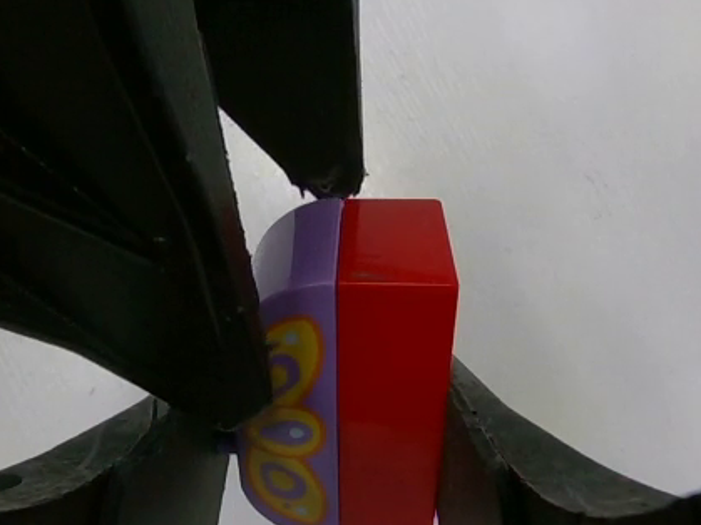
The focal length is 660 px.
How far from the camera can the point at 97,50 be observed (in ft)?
0.210

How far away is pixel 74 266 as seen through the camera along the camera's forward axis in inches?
3.34

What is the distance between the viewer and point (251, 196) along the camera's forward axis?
37.8cm

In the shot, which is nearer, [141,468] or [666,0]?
[141,468]

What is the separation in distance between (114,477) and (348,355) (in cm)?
4.5

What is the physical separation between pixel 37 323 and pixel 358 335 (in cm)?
4.9

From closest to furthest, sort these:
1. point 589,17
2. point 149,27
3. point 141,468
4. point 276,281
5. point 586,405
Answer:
point 149,27 → point 141,468 → point 276,281 → point 586,405 → point 589,17

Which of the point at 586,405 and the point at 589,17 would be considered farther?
the point at 589,17

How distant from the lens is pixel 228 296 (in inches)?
3.35

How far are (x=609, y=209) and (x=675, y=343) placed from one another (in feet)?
0.285

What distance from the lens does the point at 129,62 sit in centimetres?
6.2

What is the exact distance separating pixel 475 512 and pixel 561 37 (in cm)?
37.3

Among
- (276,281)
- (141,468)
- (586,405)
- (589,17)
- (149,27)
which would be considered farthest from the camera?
(589,17)

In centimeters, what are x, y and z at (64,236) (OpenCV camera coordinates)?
(-3.5, -0.3, 8.1)

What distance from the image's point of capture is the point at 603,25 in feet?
1.316

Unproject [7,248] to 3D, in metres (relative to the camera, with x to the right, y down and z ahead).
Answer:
(-0.044, -0.002, 0.085)

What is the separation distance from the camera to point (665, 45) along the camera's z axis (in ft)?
1.317

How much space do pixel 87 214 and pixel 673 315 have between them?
1.236 ft

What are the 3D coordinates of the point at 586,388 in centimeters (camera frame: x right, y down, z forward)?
(13.5, 7.3, 37.4)

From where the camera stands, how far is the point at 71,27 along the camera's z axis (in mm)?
63

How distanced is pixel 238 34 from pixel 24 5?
86mm

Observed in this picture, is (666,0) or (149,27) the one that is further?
(666,0)

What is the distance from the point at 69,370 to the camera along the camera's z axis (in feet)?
1.185
